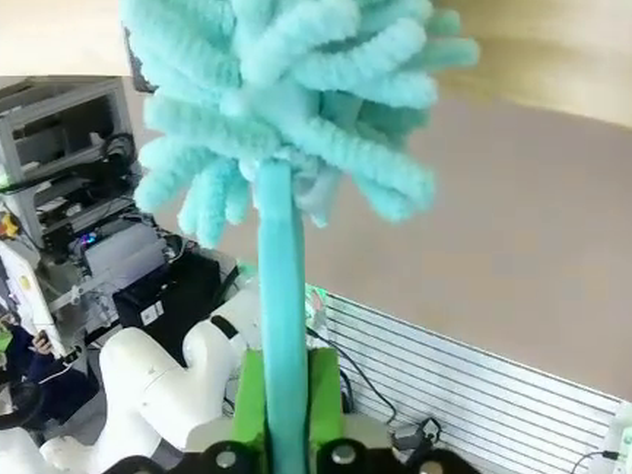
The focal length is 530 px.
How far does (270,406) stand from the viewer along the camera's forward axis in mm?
117

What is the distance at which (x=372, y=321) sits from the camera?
0.99 meters

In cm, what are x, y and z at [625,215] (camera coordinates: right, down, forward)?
(31.6, -2.3, 47.5)

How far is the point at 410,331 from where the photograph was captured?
940mm

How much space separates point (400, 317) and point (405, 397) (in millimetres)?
362

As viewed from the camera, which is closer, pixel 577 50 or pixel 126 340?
pixel 577 50

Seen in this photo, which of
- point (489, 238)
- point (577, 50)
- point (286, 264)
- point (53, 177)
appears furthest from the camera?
point (53, 177)

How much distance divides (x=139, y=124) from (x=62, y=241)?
160.9cm

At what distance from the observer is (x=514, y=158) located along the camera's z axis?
52.7 centimetres

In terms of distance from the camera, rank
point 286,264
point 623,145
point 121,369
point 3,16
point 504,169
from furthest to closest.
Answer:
point 121,369, point 504,169, point 623,145, point 3,16, point 286,264

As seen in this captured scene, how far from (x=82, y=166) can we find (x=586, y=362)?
2.33 meters

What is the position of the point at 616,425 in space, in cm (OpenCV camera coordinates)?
(49.7, 30.5, 73.2)

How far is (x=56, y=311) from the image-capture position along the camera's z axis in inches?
88.32

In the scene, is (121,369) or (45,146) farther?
(45,146)

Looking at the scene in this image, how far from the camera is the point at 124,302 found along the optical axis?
2.35m

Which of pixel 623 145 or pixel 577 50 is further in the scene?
pixel 623 145

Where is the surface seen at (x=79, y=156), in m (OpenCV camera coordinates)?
(-1.042, -0.359, 2.157)

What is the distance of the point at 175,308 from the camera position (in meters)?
2.45

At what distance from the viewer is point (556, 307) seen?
57.1 cm

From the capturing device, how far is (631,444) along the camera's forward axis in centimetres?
67.4

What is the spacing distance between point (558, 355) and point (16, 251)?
2.23 m

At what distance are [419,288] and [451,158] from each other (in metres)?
0.19

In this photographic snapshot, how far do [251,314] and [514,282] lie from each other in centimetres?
54.5
